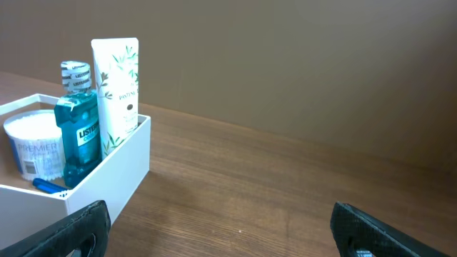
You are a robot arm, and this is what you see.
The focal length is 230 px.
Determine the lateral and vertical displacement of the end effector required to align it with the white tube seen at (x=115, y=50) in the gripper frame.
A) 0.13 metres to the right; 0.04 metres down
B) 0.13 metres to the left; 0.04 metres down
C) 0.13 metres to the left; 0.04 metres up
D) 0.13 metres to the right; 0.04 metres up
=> C) 0.13 metres to the left; 0.04 metres up
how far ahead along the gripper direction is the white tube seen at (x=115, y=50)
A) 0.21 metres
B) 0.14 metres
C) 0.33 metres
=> A) 0.21 metres
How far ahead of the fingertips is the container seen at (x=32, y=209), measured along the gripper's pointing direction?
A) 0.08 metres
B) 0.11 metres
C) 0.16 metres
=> A) 0.08 metres
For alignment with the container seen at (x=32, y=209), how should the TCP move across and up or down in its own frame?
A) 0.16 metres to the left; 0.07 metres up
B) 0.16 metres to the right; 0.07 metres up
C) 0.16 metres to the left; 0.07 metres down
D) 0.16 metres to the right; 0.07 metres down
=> C) 0.16 metres to the left; 0.07 metres down
